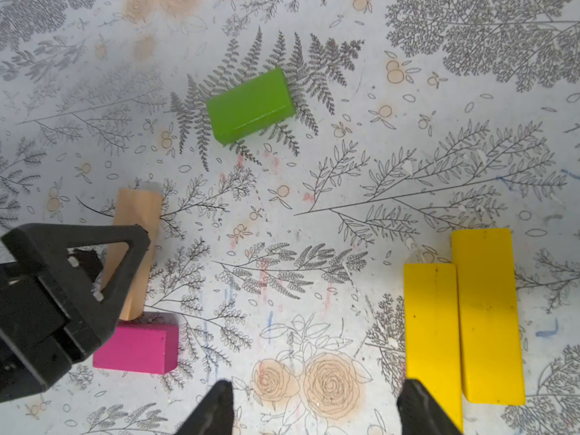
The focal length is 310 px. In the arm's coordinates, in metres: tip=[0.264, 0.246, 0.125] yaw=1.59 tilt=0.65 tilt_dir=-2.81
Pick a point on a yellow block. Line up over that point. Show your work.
Yellow block: pixel (482, 247)
Spot straight below the gripper: (357, 329)
Error right in the picture: about 0.075 m
Error up in the picture: about 0.050 m
Picture right, in the arm's axes = (cos(yaw), sin(yaw)) = (cos(1.59), sin(1.59)) = (-0.019, 1.000)
Picture up, in the arm's axes = (-sin(yaw), cos(yaw)) = (-1.000, -0.019)
Move = error right * picture right + error up * picture up = 0.075 * (-0.019, 1.000) + 0.050 * (-1.000, -0.019) = (-0.051, 0.074) m
Goal = tip + move = (0.264, 0.246) + (-0.051, 0.074) = (0.213, 0.320) m
Length of the move = sqrt((-0.051)^2 + 0.074^2) = 0.090 m
Lined up already (within 0.02 m)? 0.090 >= 0.02, so no
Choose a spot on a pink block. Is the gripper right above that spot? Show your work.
Pink block: pixel (142, 346)
Spot straight below the gripper: (357, 329)
Error right in the picture: about -0.149 m
Error up in the picture: about -0.013 m
Picture right, in the arm's axes = (cos(yaw), sin(yaw)) = (cos(1.59), sin(1.59)) = (-0.019, 1.000)
Picture up, in the arm's axes = (-sin(yaw), cos(yaw)) = (-1.000, -0.019)
Move = error right * picture right + error up * picture up = -0.149 * (-0.019, 1.000) + (-0.013) * (-1.000, -0.019) = (0.016, -0.149) m
Goal = tip + move = (0.264, 0.246) + (0.016, -0.149) = (0.280, 0.097) m
Length of the move = sqrt(0.016^2 + (-0.149)^2) = 0.150 m
Lined up (within 0.02 m)? 0.150 >= 0.02, so no
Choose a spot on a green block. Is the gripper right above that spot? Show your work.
Green block: pixel (255, 105)
Spot straight below the gripper: (357, 329)
Error right in the picture: about -0.068 m
Error up in the picture: about 0.144 m
Picture right, in the arm's axes = (cos(yaw), sin(yaw)) = (cos(1.59), sin(1.59)) = (-0.019, 1.000)
Picture up, in the arm's axes = (-sin(yaw), cos(yaw)) = (-1.000, -0.019)
Move = error right * picture right + error up * picture up = -0.068 * (-0.019, 1.000) + 0.144 * (-1.000, -0.019) = (-0.143, -0.071) m
Goal = tip + move = (0.264, 0.246) + (-0.143, -0.071) = (0.121, 0.175) m
Length of the move = sqrt((-0.143)^2 + (-0.071)^2) = 0.160 m
Lined up (within 0.02 m)? 0.160 >= 0.02, so no
